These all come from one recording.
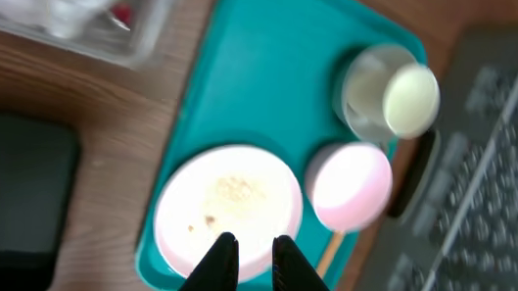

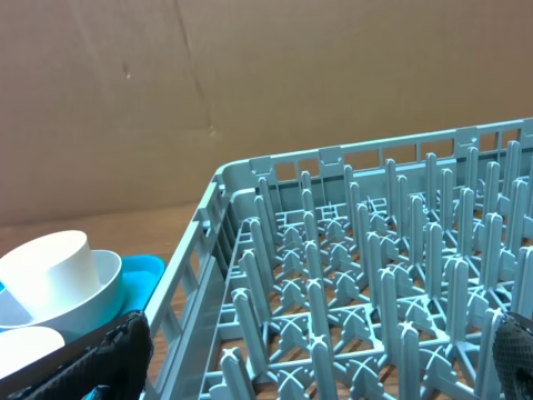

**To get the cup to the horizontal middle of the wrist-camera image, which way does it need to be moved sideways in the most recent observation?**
Right.

